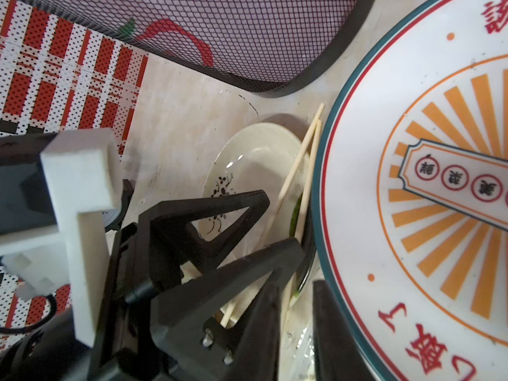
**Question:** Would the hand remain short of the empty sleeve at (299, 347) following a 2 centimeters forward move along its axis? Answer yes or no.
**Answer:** yes

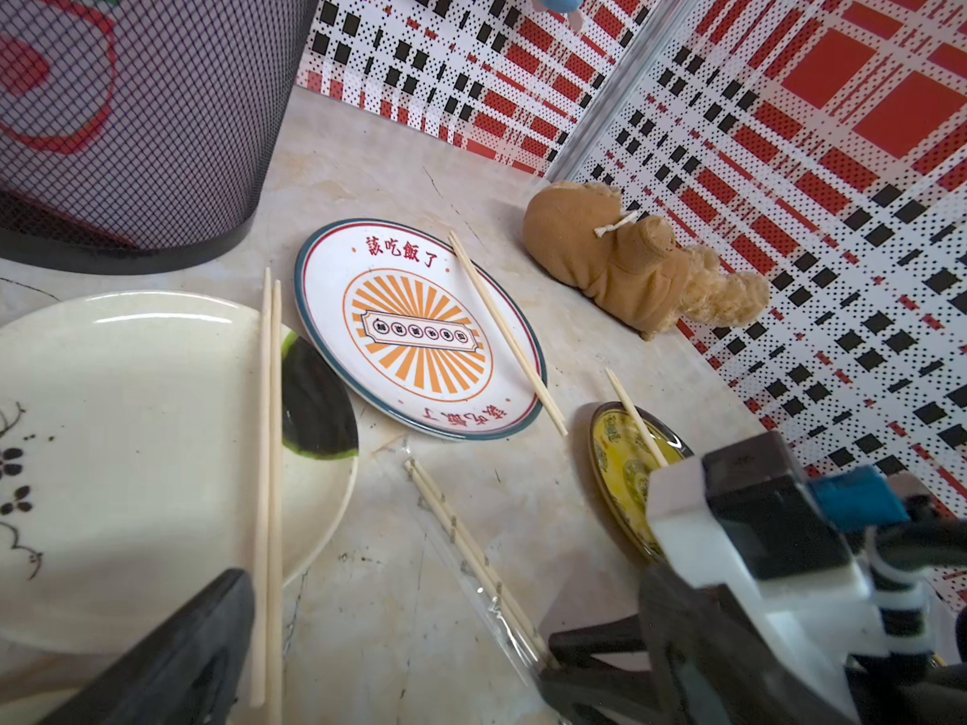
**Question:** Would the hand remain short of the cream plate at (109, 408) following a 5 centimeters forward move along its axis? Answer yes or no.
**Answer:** yes

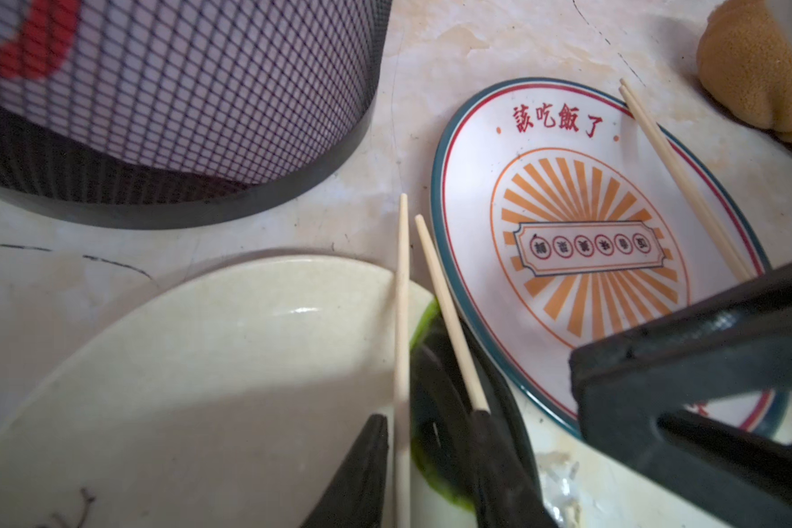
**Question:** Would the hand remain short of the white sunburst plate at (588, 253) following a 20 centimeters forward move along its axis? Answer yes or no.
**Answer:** no

